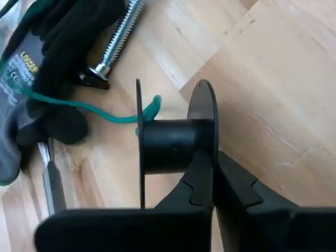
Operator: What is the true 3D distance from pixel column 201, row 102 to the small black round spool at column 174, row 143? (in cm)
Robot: Around 2.6 centimeters.
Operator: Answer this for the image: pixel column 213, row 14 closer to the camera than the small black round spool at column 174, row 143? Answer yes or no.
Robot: No.
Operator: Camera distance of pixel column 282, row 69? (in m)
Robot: Around 0.121 meters.
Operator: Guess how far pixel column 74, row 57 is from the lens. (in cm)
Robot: Around 20.1 centimeters.
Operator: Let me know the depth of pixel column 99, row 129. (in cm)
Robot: Around 20.5 centimeters.
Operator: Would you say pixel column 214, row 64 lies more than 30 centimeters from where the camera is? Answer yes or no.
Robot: No.
